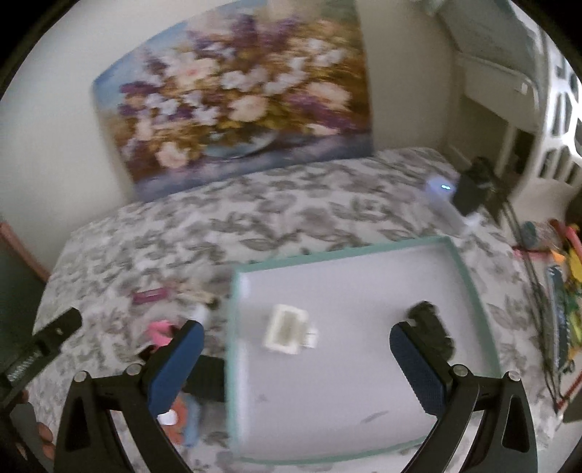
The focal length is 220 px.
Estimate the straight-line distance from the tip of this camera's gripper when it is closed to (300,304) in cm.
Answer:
14.0

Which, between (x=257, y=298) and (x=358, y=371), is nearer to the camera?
(x=358, y=371)

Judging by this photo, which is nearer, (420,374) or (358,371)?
(420,374)

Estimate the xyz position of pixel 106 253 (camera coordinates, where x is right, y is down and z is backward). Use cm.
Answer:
(-46.9, -0.8, -41.1)

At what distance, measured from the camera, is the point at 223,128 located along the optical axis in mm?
390

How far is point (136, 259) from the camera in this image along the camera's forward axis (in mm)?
372

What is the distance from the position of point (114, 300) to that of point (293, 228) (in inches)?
14.44

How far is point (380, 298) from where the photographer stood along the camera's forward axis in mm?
253

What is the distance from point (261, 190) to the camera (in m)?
0.419

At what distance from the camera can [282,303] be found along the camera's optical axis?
271 mm

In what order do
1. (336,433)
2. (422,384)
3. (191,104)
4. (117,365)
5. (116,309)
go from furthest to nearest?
(191,104) → (116,309) → (117,365) → (336,433) → (422,384)

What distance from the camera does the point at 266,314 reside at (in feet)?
0.873

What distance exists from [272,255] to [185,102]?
0.369 meters

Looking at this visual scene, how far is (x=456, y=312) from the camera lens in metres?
0.221

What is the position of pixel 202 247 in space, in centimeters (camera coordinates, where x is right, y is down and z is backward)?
(-15.6, -1.6, -35.4)

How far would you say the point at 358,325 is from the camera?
23.9cm

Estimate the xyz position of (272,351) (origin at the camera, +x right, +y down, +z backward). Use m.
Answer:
(-0.026, 0.108, -0.238)

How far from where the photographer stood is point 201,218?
0.402 m

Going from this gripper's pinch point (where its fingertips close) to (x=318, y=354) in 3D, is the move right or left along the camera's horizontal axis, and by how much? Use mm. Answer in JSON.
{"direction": "right", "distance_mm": 25}

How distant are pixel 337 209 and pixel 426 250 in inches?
6.15

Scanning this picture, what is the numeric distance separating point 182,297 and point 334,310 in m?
0.188

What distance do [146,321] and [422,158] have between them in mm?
636

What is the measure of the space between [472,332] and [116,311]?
557mm

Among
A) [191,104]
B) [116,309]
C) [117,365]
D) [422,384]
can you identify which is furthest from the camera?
[191,104]

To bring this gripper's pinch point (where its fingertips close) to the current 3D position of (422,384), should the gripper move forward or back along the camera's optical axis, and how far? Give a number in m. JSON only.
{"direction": "back", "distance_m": 0.061}

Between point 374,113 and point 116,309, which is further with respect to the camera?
point 374,113

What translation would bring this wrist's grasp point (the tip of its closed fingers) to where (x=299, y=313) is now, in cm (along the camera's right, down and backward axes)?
(0.4, 2.5, -10.7)
